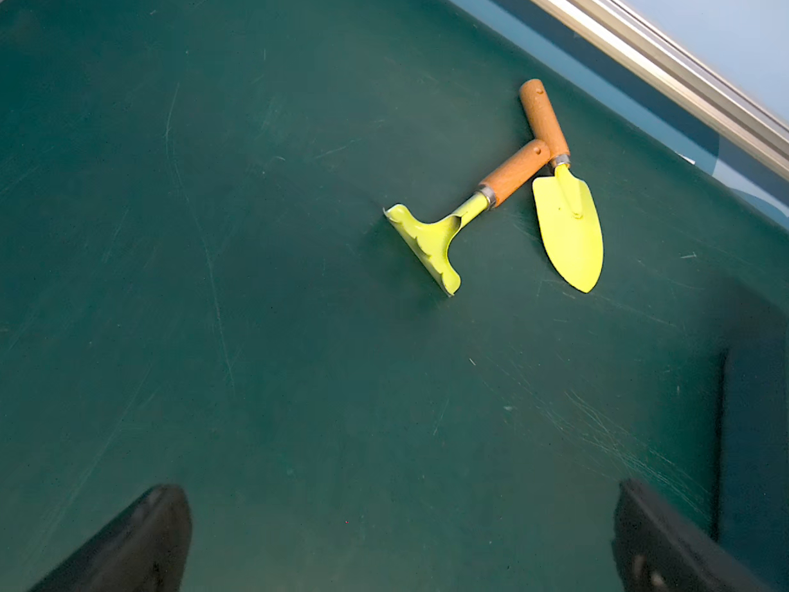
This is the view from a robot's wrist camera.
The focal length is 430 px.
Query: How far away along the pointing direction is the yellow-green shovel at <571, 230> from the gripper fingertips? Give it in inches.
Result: about 10.0 inches
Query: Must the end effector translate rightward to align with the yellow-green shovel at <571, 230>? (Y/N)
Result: Y
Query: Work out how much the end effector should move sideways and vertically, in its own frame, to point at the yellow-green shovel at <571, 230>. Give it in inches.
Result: 5.4 inches to the right, 2.8 inches down
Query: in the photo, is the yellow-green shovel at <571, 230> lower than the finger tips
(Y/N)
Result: N
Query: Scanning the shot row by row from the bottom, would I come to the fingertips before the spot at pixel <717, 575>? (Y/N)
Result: N
